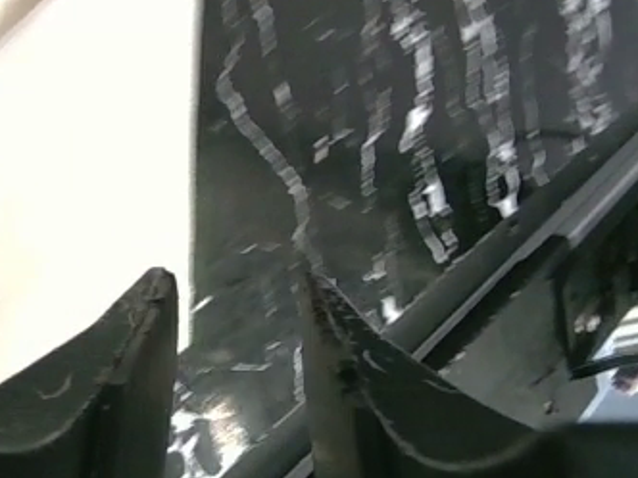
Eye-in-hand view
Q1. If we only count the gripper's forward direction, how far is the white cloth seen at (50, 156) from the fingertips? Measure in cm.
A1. About 4.0 cm.

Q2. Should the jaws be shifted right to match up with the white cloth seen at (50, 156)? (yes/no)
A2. No.

